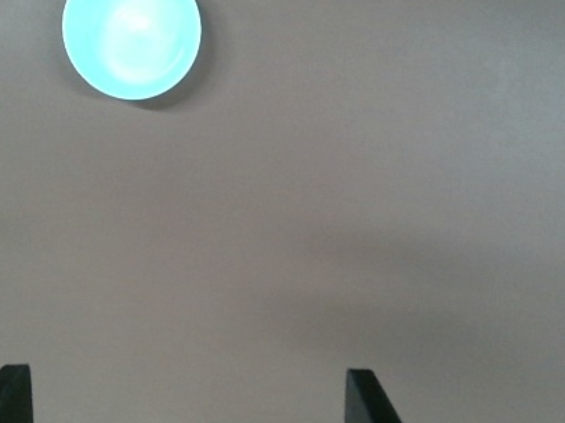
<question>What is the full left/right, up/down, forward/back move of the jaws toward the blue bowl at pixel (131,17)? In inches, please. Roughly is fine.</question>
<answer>3 inches to the left, 7 inches up, 14 inches forward</answer>
